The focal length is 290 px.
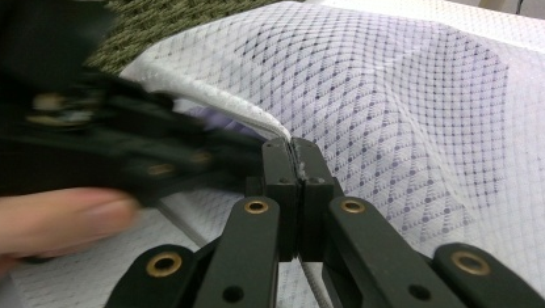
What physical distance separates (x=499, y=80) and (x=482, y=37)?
12.4 centimetres

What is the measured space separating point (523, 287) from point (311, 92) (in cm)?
12.7

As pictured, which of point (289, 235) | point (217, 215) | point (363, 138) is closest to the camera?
point (289, 235)

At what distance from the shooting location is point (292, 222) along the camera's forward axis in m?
0.081

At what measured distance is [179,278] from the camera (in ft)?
0.175

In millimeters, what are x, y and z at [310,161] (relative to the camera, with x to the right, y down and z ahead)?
(12, 2, 90)

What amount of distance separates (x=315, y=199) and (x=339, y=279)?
2.1 cm

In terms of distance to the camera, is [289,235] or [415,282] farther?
[289,235]

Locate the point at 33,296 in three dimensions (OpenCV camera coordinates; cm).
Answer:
(-13.5, 8.1, 16.0)

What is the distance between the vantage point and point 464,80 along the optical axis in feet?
0.617

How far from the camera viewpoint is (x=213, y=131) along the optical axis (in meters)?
0.155

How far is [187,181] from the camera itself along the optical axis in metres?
0.135

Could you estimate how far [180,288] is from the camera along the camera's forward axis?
2.01 inches

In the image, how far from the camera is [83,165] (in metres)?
0.109

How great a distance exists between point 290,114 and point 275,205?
0.099 m

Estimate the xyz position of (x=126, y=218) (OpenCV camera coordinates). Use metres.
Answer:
(-0.062, 0.027, 0.120)

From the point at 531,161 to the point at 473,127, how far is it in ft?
0.126

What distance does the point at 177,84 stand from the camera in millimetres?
159

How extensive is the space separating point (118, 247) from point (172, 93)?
100 millimetres

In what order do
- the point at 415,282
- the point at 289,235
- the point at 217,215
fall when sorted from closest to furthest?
the point at 415,282, the point at 289,235, the point at 217,215

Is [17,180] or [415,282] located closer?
[415,282]

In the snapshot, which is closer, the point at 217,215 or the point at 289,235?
the point at 289,235

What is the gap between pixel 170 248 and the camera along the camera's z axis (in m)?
0.061
